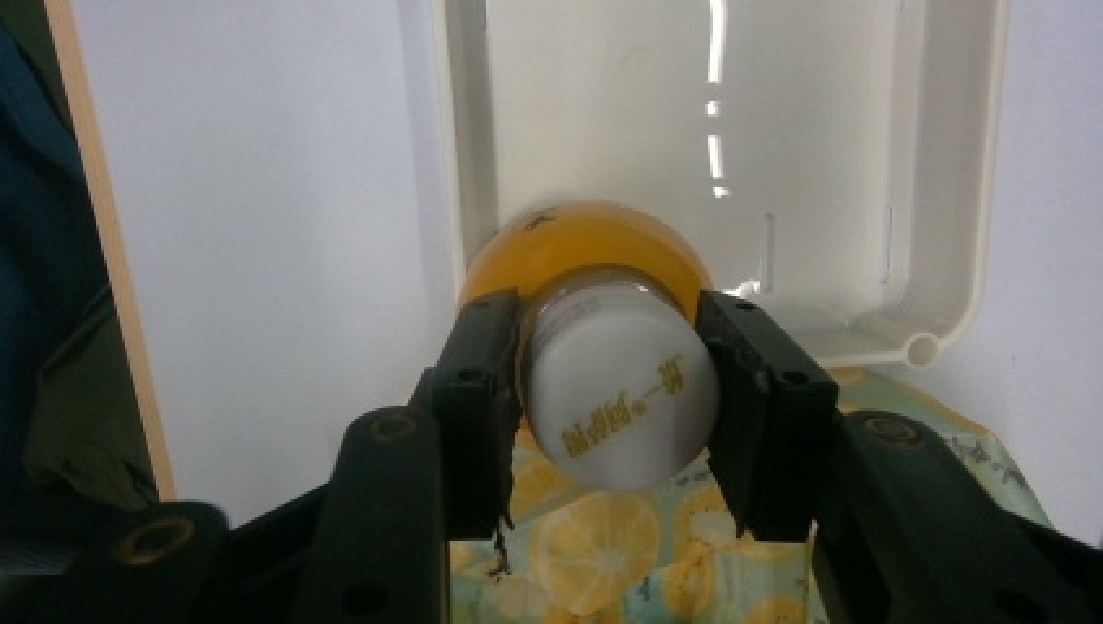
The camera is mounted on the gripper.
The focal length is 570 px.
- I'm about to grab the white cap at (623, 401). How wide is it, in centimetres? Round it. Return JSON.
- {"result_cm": 3}
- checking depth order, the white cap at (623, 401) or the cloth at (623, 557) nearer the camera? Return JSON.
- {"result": "white cap"}
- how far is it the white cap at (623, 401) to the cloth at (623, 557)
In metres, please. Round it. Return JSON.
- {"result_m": 0.12}
